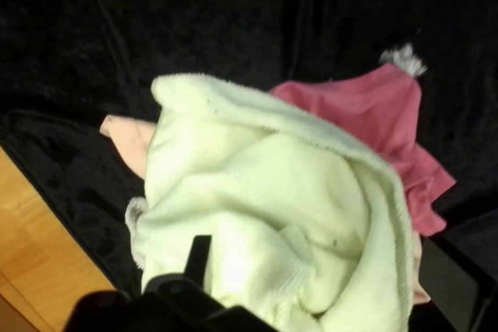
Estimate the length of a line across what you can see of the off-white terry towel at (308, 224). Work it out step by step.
Physical size ≈ 19.6 cm
Endpoints: (145, 176), (411, 255)
Size in the image = √((411 - 145)² + (255 - 176)²) = 277 px
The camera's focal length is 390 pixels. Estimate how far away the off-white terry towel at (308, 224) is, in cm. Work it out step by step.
Depth = focal length × physical size / size in the image = 390 × 19.6 / 277 = 27.6 cm
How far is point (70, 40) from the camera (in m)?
0.35
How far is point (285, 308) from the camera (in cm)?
24.5
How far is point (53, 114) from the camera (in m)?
0.37
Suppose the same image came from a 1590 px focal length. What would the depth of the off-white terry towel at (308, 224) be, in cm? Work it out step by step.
Depth = focal length × physical size / size in the image = 1590 × 19.6 / 277 = 112.5 cm
